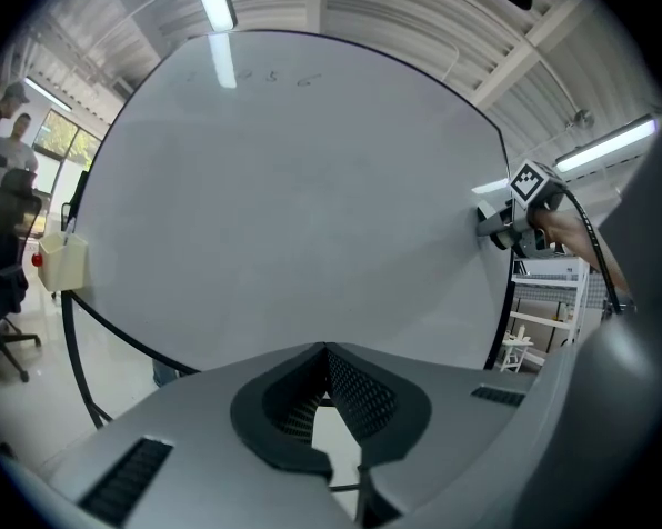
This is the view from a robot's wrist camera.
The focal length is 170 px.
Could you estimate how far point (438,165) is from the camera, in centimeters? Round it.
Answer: Roughly 29 cm from the viewpoint.
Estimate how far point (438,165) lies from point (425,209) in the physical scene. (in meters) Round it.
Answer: Straight line: 0.12 m.
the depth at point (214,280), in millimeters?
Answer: It's roughly 220 mm from the lens.
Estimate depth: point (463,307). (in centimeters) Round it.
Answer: 31 cm from the camera.
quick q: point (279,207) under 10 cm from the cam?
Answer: No.
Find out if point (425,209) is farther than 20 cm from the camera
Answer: Yes.
